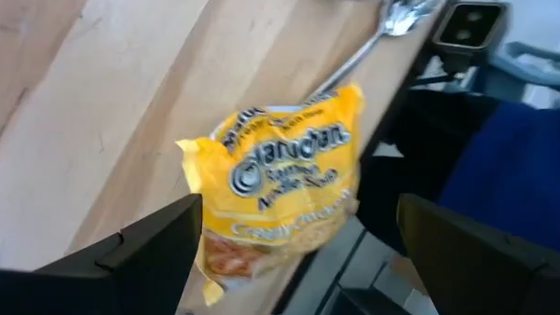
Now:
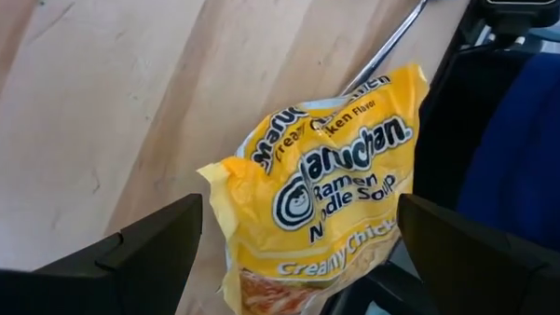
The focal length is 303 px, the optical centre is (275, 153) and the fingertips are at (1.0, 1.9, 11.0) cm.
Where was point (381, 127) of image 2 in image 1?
[326, 130]
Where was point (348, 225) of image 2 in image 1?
[296, 207]
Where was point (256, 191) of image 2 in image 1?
[219, 163]
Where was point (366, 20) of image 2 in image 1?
[327, 48]
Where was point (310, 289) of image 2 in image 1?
[258, 252]
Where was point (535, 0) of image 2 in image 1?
[470, 44]
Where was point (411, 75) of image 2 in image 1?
[353, 92]
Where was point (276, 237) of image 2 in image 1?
[230, 199]
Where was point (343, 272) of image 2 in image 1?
[288, 243]
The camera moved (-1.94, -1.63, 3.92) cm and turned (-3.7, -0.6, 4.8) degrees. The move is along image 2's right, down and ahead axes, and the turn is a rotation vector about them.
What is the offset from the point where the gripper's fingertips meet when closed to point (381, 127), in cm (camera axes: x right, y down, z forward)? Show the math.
Match in image 1: (326, 130)
Lens distortion: small
Corrected for the turn = (326, 130) rotated by (3.7, 0.6, -4.8) degrees = (327, 106)
Disparity in x = 327 - 381 = -54 px
Pixels from centre = 327 - 275 = 52 px
Depth = (focal length · move right - pixels from centre · move ahead) / disparity = (303 · (-1.94) - 52 · 3.92) / (-54) = (-587.82 - 203.84) / (-54) = -791.66 / (-54) = 14.7 cm
Right of the camera = (x - centre x) · depth / focal length = (381 - 275) · 14.7 / 303 = 5.1 cm
Down from the camera = (y - centre y) · depth / focal length = (127 - 153) · 14.7 / 303 = -1.3 cm
Offset = (right, down, depth) - fingertips = (5.1, -1.3, 14.7) - (1.0, 1.9, 11.0) = (4.1, -3.2, 3.7) cm
Would the fingertips close on that exact spot? no
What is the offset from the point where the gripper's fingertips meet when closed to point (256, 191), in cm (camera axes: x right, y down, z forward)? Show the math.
Match in image 1: (219, 163)
Lens distortion: small
Corrected for the turn = (219, 163) rotated by (3.7, 0.6, -4.8) degrees = (223, 148)
Disparity in y = 148 - 191 = -43 px
Pixels from centre = 148 - 153 = -5 px
Depth = (focal length · move down - pixels from centre · move ahead) / disparity = (303 · (-1.63) - (-5) · 3.92) / (-43) = (-493.89 - (-19.6)) / (-43) = -474.29 / (-43) = 11.0 cm
Right of the camera = (x - centre x) · depth / focal length = (256 - 275) · 11.0 / 303 = -0.7 cm
Down from the camera = (y - centre y) · depth / focal length = (191 - 153) · 11.0 / 303 = 1.4 cm
Offset = (right, down, depth) - fingertips = (-0.7, 1.4, 11.0) - (1.0, 1.9, 11.0) = (-1.7, -0.5, 0.0) cm
Would the fingertips close on that exact spot? yes
